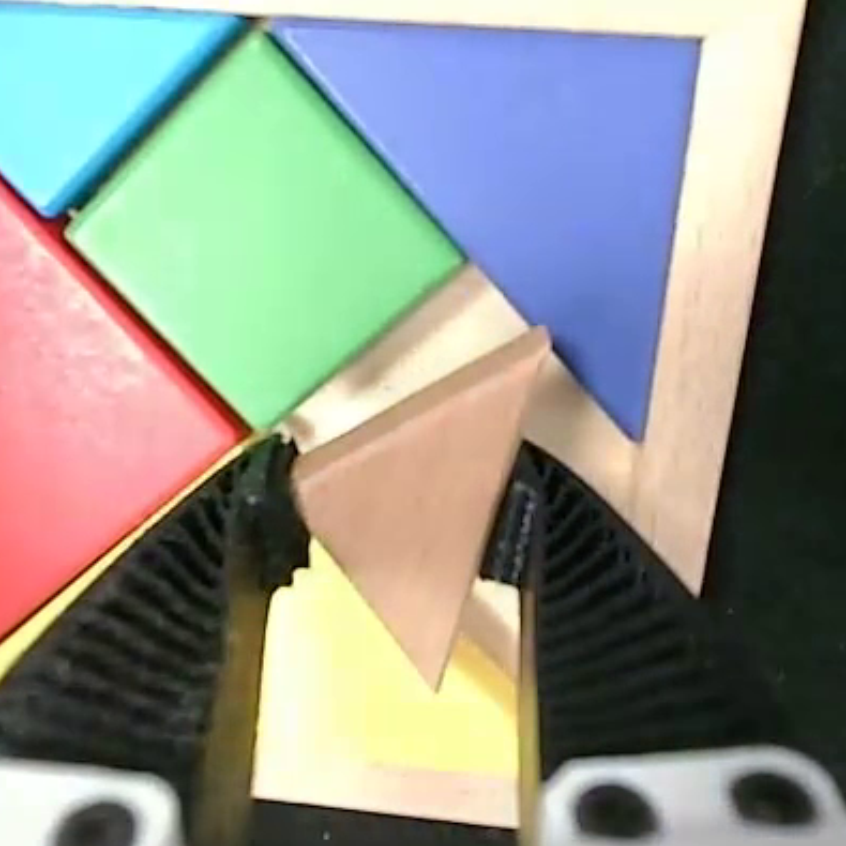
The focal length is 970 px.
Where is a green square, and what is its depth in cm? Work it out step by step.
Location: (260, 232)
Edge pixels: (159, 128), (358, 350)
Apparent size = sqrt((358 - 159)^2 + (350 - 128)^2) = 298 px
Real size: about 3.6 cm
Depth = focal length * real size / apparent size = 970 * 3.6 / 298 = 11.7 cm
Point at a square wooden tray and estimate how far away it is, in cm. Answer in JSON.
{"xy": [754, 168], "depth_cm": 11.4}
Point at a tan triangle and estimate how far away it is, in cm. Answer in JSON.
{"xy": [410, 540], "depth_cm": 11.6}
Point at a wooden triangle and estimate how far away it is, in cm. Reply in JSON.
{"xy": [416, 491], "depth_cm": 11.4}
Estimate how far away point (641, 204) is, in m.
0.116
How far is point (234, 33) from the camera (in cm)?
11.4
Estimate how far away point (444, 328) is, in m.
0.125
